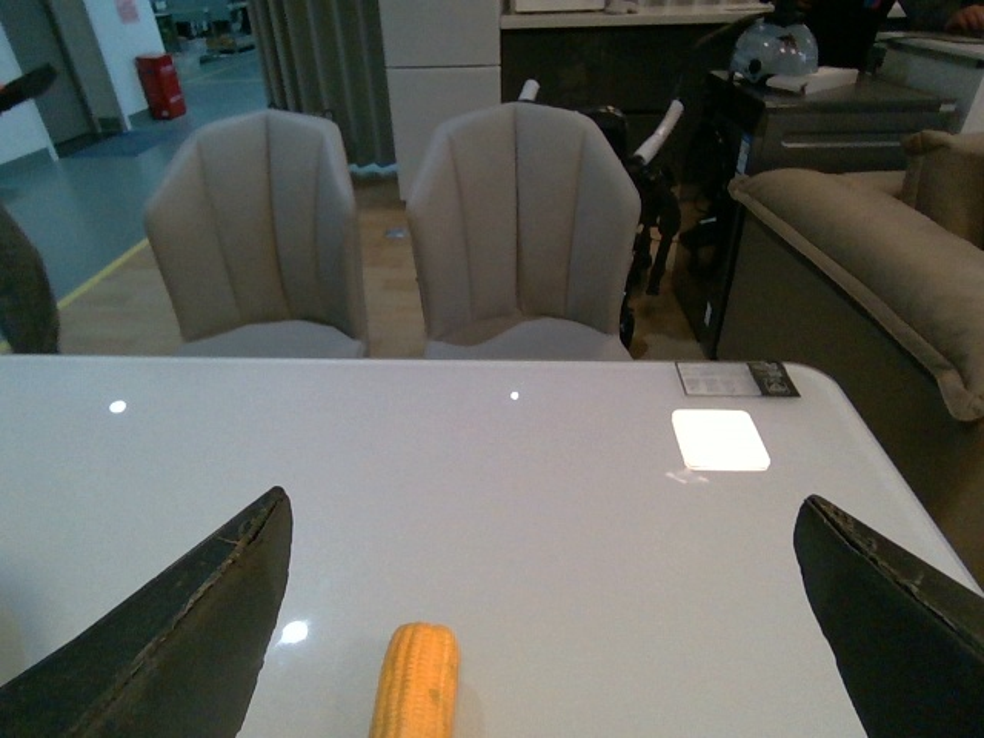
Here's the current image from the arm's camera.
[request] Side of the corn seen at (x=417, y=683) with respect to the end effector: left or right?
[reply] Left.
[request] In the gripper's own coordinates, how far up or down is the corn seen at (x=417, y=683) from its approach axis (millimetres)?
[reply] Down by 270 millimetres.
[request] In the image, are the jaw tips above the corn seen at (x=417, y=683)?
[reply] Yes.
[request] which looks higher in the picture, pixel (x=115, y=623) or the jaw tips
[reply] The jaw tips.
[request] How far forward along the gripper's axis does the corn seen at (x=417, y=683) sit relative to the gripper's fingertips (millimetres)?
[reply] 146 millimetres.
